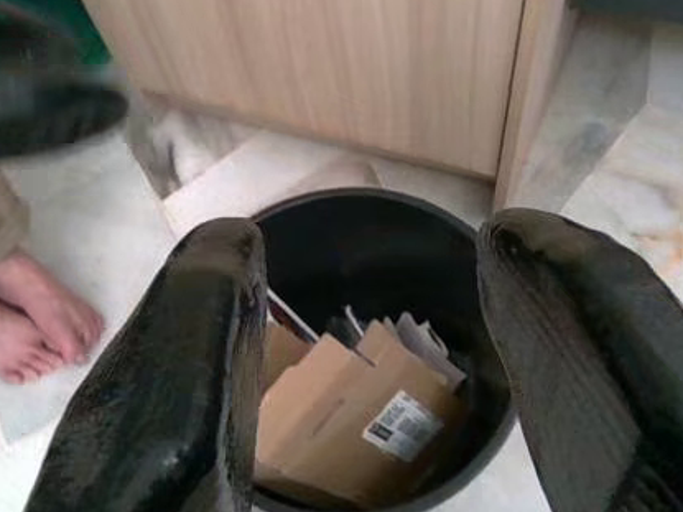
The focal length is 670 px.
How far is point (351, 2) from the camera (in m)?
0.681
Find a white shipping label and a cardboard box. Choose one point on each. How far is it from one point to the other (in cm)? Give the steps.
White shipping label: pixel (404, 427), depth ≈ 56.3 cm
Cardboard box: pixel (356, 427), depth ≈ 53.0 cm
Difference in the image plane ≈ 4.4 cm
Depth difference = 56.3 - 53.0 = 3.3 cm
Straight-line distance = √(difference in the image plane² + depth difference²) = √(4.4² + 3.3²) = 5.5 cm
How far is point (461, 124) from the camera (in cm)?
77.0
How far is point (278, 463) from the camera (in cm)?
49.9
